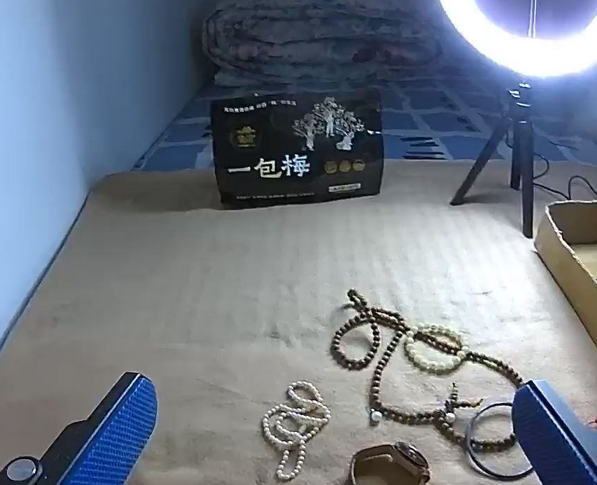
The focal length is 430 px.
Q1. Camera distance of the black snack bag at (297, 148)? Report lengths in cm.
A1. 58.9 centimeters.

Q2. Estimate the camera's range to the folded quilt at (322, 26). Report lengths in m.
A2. Its depth is about 1.142 meters.

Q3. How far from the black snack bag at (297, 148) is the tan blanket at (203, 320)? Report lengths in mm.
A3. I'd say 276 millimeters.

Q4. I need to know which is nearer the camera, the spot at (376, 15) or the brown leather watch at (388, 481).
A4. The brown leather watch at (388, 481) is closer.

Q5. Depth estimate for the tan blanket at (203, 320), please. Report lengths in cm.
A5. About 44.1 centimeters from the camera.

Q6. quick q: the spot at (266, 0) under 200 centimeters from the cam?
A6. Yes.

